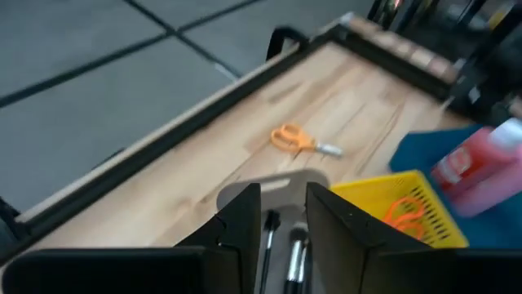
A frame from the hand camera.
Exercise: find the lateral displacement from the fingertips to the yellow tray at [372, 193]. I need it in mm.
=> 148 to the right
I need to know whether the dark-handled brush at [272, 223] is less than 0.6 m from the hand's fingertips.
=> yes
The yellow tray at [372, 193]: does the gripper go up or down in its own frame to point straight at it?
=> down
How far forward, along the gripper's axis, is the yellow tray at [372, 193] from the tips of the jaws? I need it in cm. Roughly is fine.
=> 24
